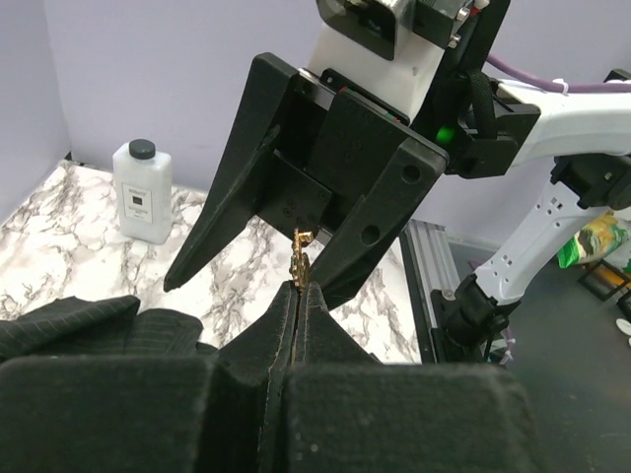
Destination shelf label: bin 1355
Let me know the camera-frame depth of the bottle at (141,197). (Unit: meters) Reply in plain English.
It's roughly 0.594 m from the lens.
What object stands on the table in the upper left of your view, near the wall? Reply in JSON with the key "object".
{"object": "white bottle with a black cap"}
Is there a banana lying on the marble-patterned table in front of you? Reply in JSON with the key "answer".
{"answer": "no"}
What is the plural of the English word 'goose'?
The plural of 'goose' is 'geese'.
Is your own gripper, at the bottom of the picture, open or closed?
It is closed, with its fingertips pinched together around a small gold-coloured item.
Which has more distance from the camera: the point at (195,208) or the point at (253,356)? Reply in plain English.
The point at (195,208), by depth.
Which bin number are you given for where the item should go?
The item should go in bin 1355.
